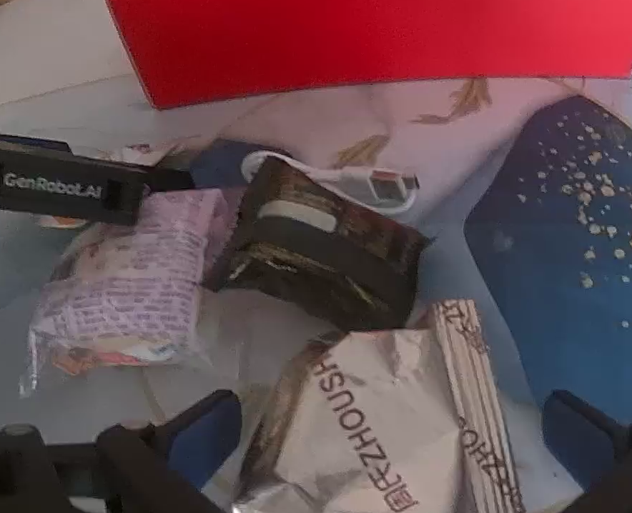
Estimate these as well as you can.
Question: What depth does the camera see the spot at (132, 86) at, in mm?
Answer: 342 millimeters

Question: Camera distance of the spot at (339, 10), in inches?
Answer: 9.5 inches

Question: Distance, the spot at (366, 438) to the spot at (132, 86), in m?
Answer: 0.309 meters

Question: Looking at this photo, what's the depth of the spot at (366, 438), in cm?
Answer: 11.6 centimeters

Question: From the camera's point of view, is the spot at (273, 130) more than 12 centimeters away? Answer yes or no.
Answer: Yes

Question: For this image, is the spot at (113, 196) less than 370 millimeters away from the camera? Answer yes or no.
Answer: Yes

